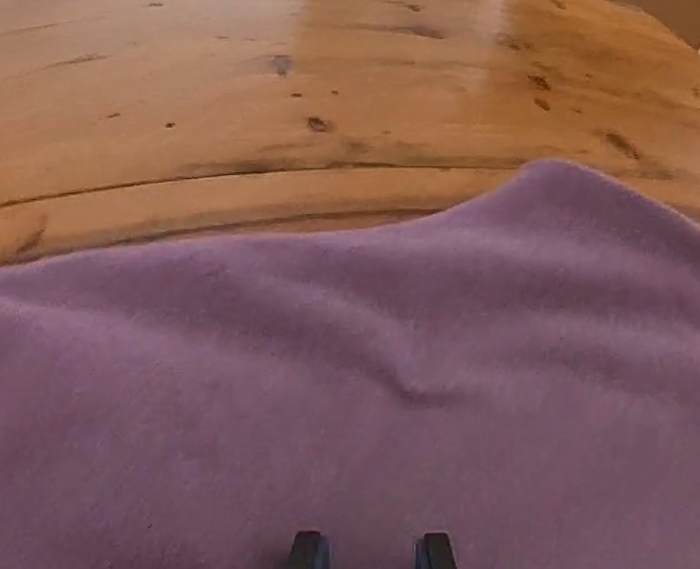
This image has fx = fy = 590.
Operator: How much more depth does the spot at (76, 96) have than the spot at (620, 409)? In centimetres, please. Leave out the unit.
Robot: 9.1
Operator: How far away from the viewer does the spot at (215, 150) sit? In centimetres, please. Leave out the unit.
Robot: 22.9
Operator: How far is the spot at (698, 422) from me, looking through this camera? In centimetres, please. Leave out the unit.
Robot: 16.0
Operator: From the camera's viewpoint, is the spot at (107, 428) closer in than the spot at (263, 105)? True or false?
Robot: true
